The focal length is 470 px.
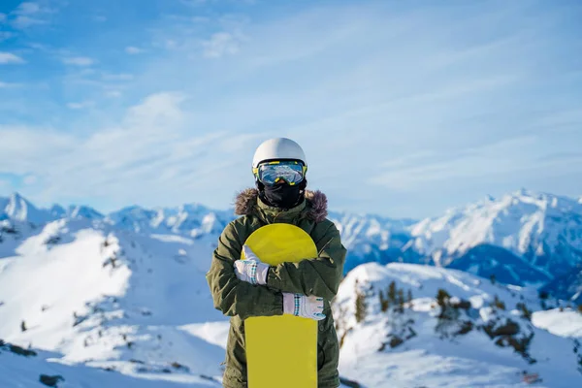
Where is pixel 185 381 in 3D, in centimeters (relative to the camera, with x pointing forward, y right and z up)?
(1842, -415, -739)

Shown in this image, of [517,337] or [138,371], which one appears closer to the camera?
[138,371]

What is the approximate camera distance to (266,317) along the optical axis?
5488 millimetres

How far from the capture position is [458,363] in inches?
1657

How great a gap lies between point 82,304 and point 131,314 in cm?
955

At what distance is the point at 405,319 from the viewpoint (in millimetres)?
58250

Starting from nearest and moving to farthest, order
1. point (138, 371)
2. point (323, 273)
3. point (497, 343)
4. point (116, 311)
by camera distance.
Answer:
1. point (323, 273)
2. point (138, 371)
3. point (497, 343)
4. point (116, 311)

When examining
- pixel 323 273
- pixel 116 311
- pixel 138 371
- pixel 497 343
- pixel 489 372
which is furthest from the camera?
pixel 116 311

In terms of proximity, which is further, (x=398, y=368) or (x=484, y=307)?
(x=484, y=307)

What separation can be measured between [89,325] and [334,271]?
64.9 m

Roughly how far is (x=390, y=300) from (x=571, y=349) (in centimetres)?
2321

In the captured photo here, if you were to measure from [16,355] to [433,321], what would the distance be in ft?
162

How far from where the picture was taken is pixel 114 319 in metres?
64.4

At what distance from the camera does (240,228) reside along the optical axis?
5637mm

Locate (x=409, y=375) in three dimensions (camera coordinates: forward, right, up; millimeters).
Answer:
(38812, 9860, -15092)

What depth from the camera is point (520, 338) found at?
50.9m

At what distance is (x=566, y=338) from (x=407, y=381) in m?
36.4

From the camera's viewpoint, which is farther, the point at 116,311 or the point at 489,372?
the point at 116,311

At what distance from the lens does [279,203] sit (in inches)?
225

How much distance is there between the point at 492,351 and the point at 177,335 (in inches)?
1468

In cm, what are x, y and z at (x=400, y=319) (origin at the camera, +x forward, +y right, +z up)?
(5856, 1366, -1573)

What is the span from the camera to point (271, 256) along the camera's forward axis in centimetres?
543

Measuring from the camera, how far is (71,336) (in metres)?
59.4
